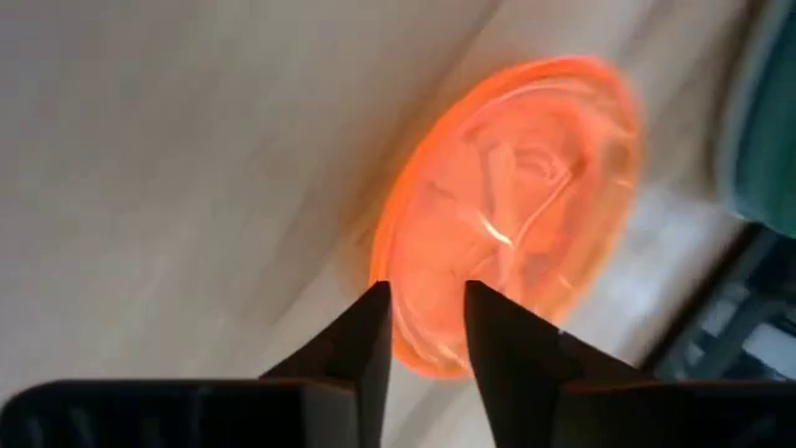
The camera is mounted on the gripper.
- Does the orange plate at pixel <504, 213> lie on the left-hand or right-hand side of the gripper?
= right
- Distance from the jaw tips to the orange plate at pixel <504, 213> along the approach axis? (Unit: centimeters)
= 8.2
